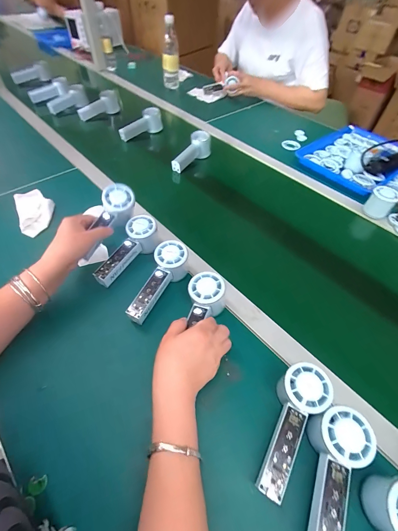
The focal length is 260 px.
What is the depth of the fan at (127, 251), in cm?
49.2
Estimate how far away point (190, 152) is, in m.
0.722
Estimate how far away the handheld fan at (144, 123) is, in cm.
84.7
